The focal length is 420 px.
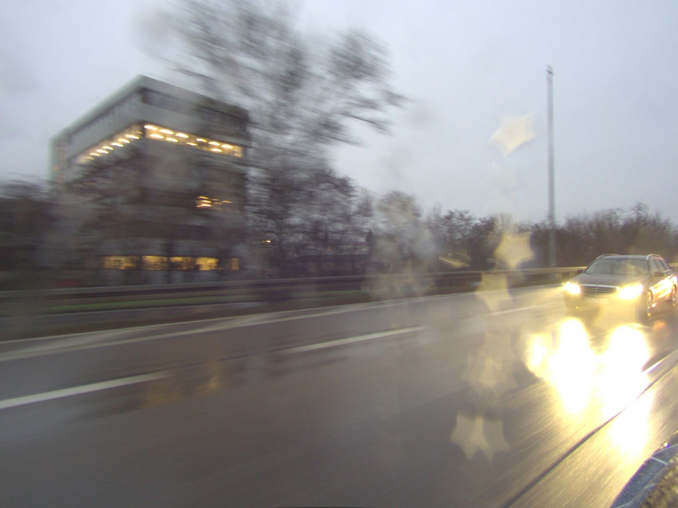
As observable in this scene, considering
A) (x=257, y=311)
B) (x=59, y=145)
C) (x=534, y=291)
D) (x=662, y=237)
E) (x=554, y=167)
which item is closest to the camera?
(x=257, y=311)

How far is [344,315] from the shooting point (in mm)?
9765

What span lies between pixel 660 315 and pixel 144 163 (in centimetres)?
1375

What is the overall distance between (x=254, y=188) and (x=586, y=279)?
10.3m

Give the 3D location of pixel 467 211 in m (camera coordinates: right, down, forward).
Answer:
(17.67, -5.65, 58.47)

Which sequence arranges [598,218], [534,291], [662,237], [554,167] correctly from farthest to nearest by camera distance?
[662,237]
[598,218]
[554,167]
[534,291]

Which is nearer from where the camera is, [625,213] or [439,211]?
[625,213]

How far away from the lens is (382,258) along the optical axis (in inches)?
1770

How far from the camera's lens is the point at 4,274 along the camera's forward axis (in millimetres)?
21851

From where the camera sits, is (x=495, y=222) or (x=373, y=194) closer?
(x=373, y=194)

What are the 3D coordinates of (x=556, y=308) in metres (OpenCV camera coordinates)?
(5.85, 1.41, 11.52)

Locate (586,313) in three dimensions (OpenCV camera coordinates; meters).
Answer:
(6.08, 1.42, 10.57)

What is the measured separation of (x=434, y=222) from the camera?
56.5 metres

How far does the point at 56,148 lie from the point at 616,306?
245 feet

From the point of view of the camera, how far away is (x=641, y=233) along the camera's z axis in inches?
1652

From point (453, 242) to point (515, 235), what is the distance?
14.9m

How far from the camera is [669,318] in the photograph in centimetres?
994

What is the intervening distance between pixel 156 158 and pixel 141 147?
1.07 metres

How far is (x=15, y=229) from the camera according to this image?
2318cm

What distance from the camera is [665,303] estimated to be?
1148cm

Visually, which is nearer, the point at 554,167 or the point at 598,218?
the point at 554,167

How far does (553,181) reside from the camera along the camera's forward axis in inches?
1132

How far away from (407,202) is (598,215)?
17188 mm
